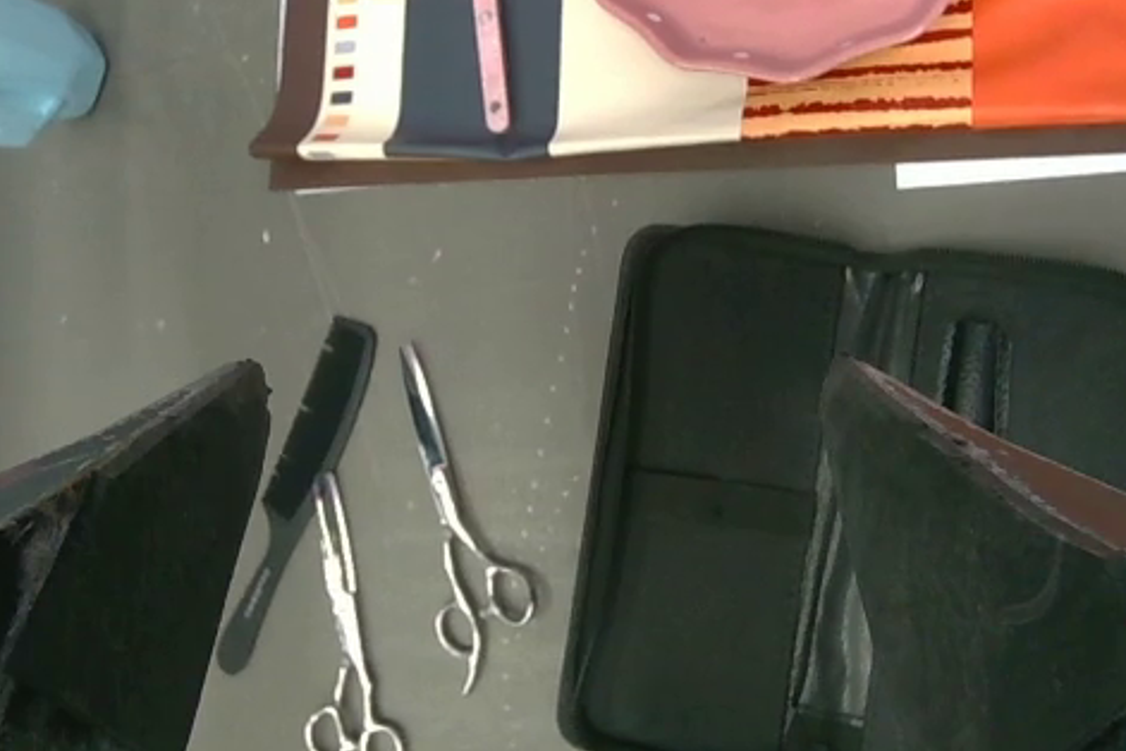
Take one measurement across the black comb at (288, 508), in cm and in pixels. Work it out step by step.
Real size ≈ 20.5 cm
Endpoints: (224, 668), (363, 324)
Apparent size = √((363 − 224)² + (668 − 324)²) = 371 px
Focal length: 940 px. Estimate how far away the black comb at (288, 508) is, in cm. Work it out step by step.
Depth = focal length × real size / apparent size = 940 × 20.5 / 371 = 51.9 cm
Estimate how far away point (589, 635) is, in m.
0.400
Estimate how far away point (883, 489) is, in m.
0.123
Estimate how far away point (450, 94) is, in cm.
47.6
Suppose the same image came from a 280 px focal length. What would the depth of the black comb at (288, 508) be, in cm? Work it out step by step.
Depth = focal length × real size / apparent size = 280 × 20.5 / 371 = 15.5 cm
